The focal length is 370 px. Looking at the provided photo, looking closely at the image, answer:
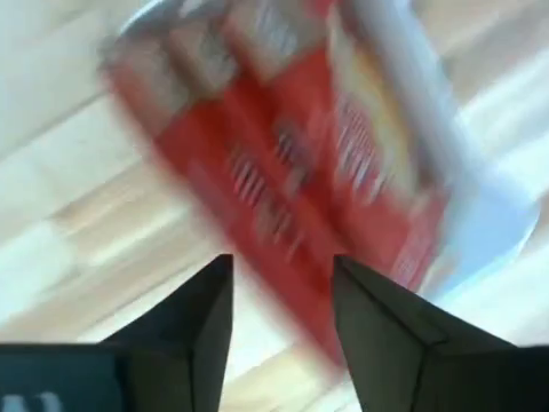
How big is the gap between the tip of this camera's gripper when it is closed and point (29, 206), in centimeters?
19.6

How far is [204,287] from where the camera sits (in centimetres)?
8.1

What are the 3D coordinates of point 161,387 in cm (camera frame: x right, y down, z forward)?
(-1.4, 2.2, 4.4)

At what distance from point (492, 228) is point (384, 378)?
0.256 meters

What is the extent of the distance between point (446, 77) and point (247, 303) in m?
0.205

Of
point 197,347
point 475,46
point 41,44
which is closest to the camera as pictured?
point 197,347

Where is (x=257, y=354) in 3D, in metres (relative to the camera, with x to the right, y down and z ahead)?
(-0.013, 0.111, 0.278)

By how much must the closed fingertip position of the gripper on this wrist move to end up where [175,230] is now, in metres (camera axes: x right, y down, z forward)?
(-0.069, -0.003, 0.136)

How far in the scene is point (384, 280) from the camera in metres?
0.088

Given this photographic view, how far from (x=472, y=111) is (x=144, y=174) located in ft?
0.740

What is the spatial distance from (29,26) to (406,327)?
0.810 ft

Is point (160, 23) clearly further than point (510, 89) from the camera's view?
No

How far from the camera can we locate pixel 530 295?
12.17 inches

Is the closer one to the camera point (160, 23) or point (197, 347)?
point (197, 347)

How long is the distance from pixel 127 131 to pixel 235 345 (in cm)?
16.8

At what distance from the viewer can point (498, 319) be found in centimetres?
30.9

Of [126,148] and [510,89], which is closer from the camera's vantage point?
[126,148]

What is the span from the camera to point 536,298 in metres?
0.311

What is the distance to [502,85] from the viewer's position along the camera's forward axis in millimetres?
265

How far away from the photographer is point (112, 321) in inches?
9.90

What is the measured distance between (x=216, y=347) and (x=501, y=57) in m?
0.277

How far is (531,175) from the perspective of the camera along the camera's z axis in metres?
0.285

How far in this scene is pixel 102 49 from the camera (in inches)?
8.40

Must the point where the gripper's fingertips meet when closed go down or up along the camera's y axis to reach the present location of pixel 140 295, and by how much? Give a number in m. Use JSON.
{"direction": "down", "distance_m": 0.042}

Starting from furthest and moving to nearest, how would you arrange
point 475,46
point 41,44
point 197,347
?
point 475,46 > point 41,44 > point 197,347

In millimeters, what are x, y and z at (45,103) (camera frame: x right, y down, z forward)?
(-138, -61, 214)

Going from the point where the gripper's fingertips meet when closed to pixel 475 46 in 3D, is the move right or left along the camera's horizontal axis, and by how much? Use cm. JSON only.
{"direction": "right", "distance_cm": 12.9}
